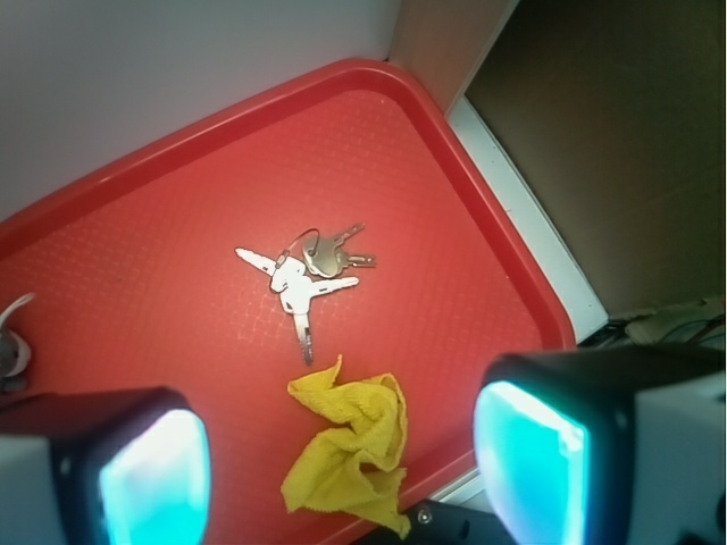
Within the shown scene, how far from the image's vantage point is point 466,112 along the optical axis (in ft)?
0.950

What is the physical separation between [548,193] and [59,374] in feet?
1.200

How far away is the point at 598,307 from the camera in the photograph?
28.2cm

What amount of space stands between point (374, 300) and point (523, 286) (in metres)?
0.108

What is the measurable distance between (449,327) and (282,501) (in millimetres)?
160

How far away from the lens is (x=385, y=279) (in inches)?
10.39

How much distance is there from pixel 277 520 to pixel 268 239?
185mm

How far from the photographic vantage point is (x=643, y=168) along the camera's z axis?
203mm

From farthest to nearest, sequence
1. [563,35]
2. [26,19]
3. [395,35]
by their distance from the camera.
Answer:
[395,35]
[563,35]
[26,19]

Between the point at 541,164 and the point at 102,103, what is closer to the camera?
the point at 102,103

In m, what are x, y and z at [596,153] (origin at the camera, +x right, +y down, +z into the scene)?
(0.157, -0.078, 0.224)

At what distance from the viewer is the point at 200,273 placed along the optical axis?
253 millimetres

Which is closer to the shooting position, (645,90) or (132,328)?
(645,90)

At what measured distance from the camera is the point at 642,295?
0.814 ft

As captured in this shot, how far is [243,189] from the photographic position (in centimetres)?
26.5

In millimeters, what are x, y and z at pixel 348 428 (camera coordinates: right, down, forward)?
(2, 93, 229)

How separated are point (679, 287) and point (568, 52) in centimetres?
16.0

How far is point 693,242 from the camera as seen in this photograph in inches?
7.78

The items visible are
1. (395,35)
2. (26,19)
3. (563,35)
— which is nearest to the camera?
(26,19)

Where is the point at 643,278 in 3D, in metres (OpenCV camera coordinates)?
(0.202, 0.001, 0.240)

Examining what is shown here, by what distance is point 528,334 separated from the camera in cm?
26.7

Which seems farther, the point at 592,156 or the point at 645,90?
the point at 592,156

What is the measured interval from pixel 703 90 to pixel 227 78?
0.261 metres
